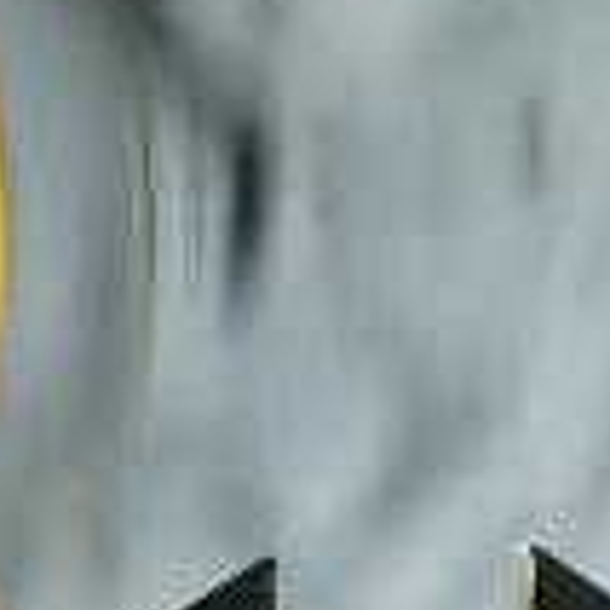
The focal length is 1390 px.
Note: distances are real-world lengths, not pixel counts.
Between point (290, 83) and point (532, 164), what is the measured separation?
4.9 centimetres

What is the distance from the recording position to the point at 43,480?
0.25 meters

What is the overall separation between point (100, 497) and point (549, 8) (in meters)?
0.12

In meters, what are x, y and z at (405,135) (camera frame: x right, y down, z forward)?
(0.017, -0.029, 0.237)

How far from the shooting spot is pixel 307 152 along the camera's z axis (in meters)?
0.23

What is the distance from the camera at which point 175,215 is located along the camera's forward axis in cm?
23.2

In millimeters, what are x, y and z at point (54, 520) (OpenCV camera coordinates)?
(-45, 39, 252)

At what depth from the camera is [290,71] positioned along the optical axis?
0.23 metres

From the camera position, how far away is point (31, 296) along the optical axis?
9.06 inches

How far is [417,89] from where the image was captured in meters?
0.23

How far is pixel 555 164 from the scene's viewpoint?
0.25 m

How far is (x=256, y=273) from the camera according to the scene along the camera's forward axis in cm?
24.1

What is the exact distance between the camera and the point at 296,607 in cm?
28.1

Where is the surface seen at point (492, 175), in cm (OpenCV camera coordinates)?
(3.3, -2.3, 24.6)

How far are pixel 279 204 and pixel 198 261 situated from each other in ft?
0.06

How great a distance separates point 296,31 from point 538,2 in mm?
42

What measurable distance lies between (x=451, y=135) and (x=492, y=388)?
55mm

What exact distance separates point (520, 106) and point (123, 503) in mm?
101
